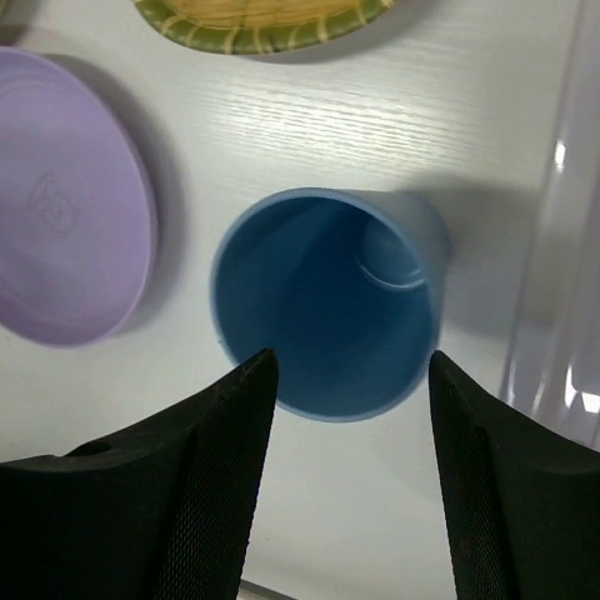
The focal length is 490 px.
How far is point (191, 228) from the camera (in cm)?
32.4
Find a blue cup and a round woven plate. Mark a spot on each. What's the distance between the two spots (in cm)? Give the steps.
Blue cup: at (328, 275), depth: about 26.0 cm
Round woven plate: at (208, 25), depth: about 25.2 cm
Difference across the image: about 14.4 cm
Depth difference = 26.0 - 25.2 = 0.8 cm
Straight-line distance = sqrt(difference across the image^2 + depth difference^2) = sqrt(14.4^2 + 0.8^2) = 14.4 cm
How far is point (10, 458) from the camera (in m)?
0.45
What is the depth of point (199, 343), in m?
0.35
